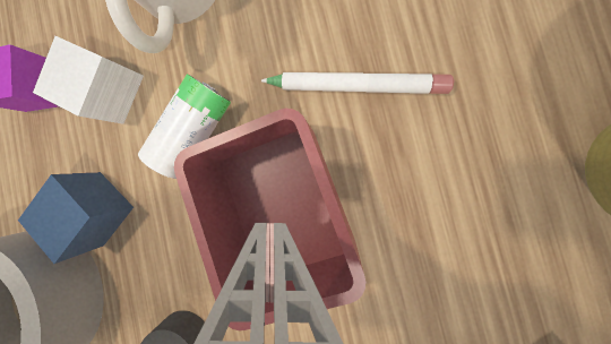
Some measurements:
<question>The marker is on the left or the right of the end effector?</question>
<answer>Right, judging by the image.</answer>
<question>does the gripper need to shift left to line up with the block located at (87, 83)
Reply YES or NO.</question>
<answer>YES</answer>
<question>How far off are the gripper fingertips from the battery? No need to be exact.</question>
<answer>Estimated at 92 mm.</answer>
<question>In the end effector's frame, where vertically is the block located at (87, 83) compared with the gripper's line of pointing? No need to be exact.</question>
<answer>Target offset 42 mm up.</answer>
